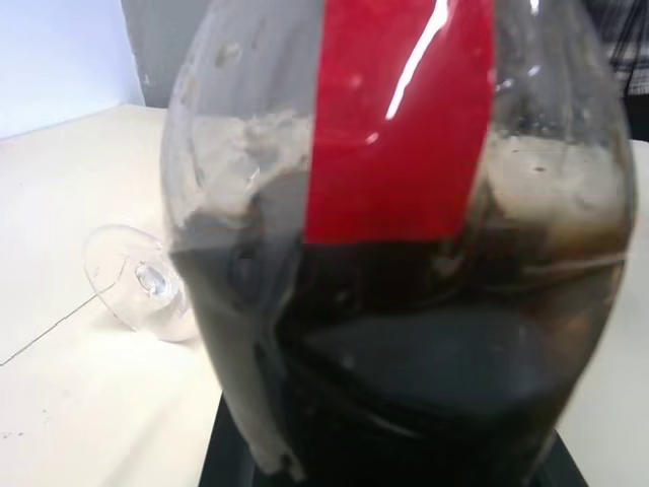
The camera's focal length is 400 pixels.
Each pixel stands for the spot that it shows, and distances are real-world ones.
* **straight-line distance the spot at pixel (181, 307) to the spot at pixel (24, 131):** 22 inches.
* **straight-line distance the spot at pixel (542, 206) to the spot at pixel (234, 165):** 4 inches.
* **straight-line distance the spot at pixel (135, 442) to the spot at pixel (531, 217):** 7 inches.
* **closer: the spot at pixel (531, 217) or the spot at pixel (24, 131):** The spot at pixel (531, 217).
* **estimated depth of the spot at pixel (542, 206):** 5 inches.
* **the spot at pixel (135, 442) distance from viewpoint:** 7 inches.
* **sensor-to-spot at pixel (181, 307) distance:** 9 inches.
